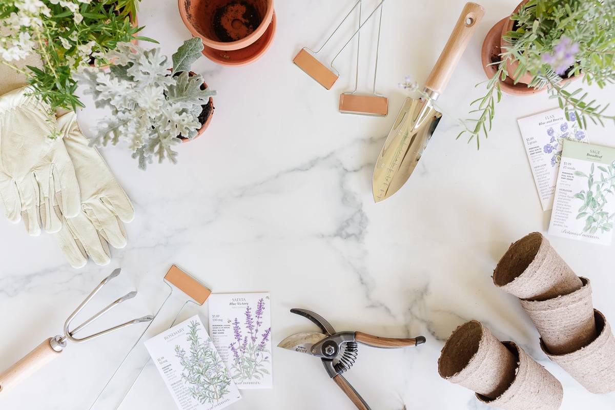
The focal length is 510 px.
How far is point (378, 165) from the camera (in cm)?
60.4
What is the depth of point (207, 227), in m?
0.63
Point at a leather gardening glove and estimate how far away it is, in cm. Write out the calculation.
Position in the image: (93, 203)
Opposite edges: (74, 113), (101, 264)
Apparent span = √((101 − 74)² + (264 − 113)²) = 153 px
Real span ≈ 18.5 cm
Distance = focal length × real span / apparent span = 510 × 18.5 / 153 = 61.7 cm
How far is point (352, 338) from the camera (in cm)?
59.0
